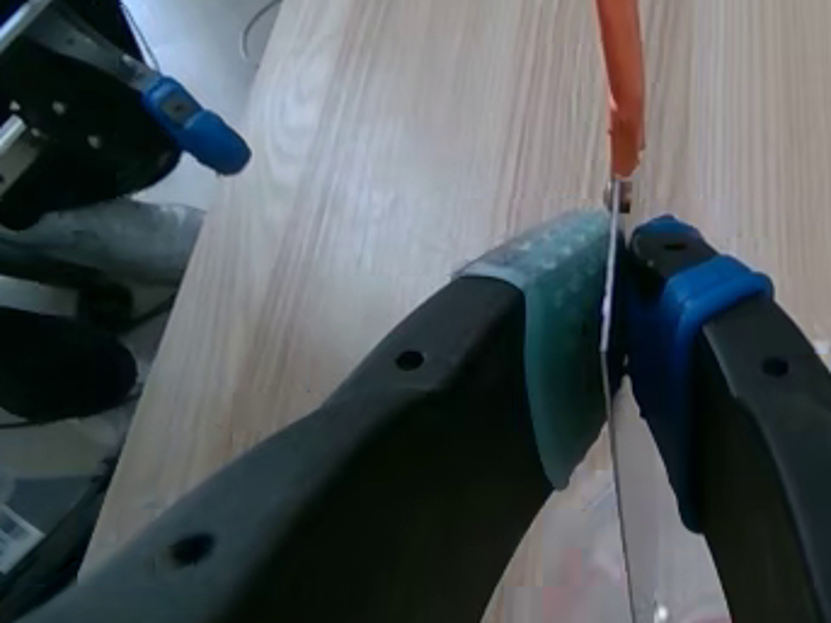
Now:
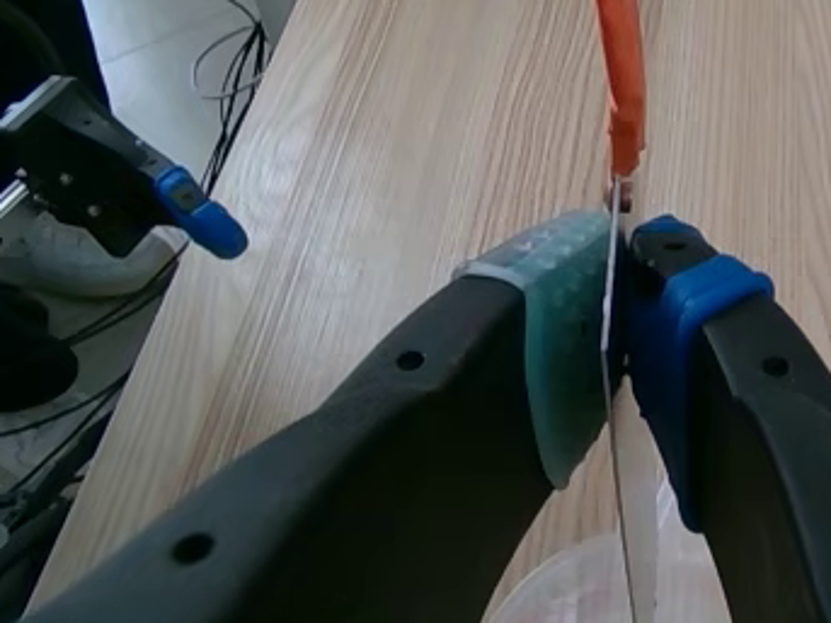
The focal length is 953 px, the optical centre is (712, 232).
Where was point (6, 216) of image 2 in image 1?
[5, 154]
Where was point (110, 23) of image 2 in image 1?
[162, 8]
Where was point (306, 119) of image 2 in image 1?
[327, 47]
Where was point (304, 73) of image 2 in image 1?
[321, 1]
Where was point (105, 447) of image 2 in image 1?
[149, 391]
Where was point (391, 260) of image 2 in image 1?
[425, 181]
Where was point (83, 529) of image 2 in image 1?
[130, 480]
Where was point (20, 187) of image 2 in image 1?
[17, 123]
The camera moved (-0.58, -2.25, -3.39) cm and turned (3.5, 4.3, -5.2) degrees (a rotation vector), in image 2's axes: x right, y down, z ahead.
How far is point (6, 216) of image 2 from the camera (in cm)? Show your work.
Match in image 1: (5, 154)
Lens distortion: too large to triangulate
Depth by eye ≈ 30.8 cm
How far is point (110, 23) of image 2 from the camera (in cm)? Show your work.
Match in image 1: (162, 8)
Lens distortion: too large to triangulate
Depth by eye ≈ 167.8 cm
